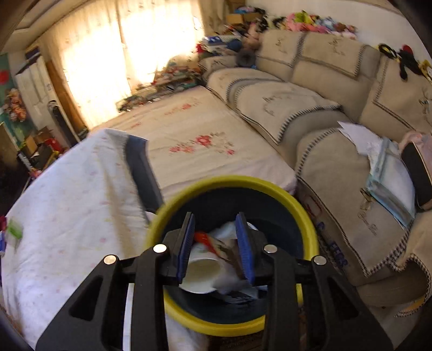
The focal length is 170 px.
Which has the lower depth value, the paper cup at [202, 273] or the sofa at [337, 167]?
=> The paper cup is in front.
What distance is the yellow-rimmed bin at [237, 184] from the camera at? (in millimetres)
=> Somewhere near 261 millimeters.
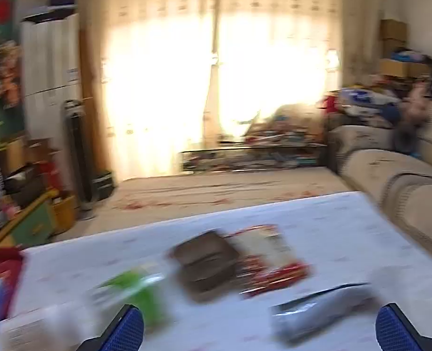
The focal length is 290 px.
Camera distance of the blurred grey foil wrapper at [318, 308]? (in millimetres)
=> I'd estimate 219 millimeters.
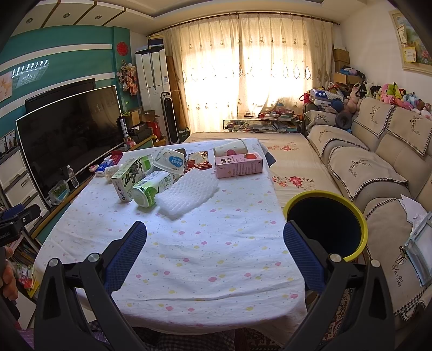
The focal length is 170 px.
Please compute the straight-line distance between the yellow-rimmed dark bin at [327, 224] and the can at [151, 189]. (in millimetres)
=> Roughly 482 millimeters in a straight line.
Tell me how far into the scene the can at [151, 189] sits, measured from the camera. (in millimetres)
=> 335 millimeters from the camera.
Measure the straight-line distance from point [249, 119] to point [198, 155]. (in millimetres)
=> Roughly 2310 millimeters in a straight line.
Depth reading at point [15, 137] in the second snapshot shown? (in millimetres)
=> It's 1734 millimeters away.
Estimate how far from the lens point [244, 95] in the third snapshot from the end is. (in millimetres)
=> About 1079 millimeters from the camera.
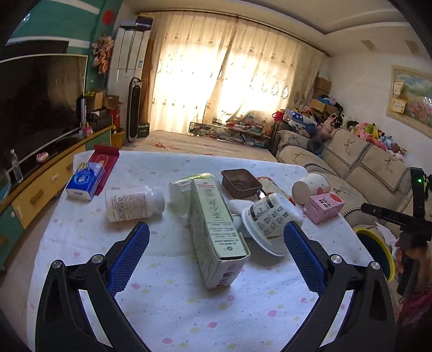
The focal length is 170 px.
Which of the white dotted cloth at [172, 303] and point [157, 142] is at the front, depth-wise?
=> The nearer one is the white dotted cloth at [172, 303].
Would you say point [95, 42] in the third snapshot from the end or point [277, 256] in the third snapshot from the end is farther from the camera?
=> Point [95, 42] in the third snapshot from the end, it's more distant.
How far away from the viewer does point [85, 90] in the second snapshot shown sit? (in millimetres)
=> Roughly 2451 millimeters.
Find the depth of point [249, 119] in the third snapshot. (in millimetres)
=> Close to 2564 millimeters.
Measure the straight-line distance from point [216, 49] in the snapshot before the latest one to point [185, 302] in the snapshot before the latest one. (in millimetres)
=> The distance is about 3092 millimeters.
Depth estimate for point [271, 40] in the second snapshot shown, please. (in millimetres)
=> Looks like 2508 millimeters.
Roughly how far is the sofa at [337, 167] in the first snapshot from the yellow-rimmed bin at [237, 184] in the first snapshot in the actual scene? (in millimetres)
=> About 507 millimeters, straight-line.
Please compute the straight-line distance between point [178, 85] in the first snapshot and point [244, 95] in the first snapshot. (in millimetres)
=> Looks like 1380 millimeters.
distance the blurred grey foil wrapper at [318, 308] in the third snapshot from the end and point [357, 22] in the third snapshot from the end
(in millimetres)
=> I'd say 3017 millimeters.
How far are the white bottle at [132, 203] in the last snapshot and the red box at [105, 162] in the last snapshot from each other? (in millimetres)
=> Roughly 172 millimeters in a straight line.
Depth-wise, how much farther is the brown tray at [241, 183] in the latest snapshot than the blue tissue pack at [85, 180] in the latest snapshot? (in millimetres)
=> 114 millimeters, approximately.
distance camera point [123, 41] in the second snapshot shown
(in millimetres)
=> Its depth is about 2473 millimeters.
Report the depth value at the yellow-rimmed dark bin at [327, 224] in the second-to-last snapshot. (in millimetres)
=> Close to 392 millimeters.
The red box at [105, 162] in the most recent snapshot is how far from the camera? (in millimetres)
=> 299 millimeters from the camera.
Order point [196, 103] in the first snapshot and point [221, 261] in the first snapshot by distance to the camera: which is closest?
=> Point [221, 261] in the first snapshot is nearer the lens.
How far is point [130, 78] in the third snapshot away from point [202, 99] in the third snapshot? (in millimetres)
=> About 1328 millimeters apart.
